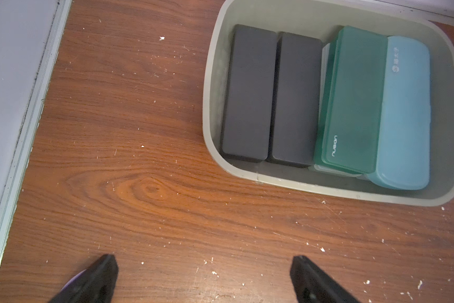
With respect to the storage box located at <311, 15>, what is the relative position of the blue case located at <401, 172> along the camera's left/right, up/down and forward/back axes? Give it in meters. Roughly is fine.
right: 0.11 m, down: 0.22 m, back: 0.03 m
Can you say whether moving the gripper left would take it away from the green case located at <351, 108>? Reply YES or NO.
YES
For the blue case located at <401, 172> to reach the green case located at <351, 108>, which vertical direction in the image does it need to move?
up
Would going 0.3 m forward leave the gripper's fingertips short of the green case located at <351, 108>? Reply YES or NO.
NO
